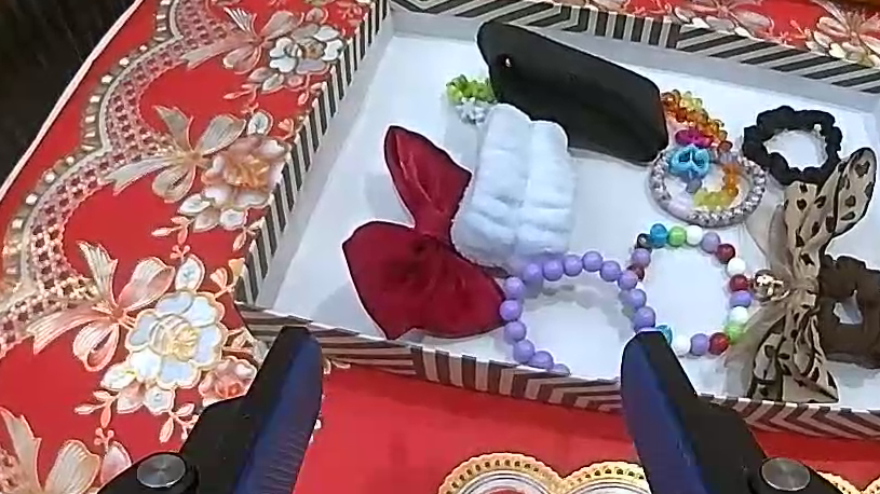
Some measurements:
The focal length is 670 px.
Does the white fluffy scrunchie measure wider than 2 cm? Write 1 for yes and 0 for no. 1
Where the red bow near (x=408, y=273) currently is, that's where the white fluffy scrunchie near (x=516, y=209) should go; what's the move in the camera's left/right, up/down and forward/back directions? 4.5 cm to the left, 2.6 cm down and 1.0 cm back
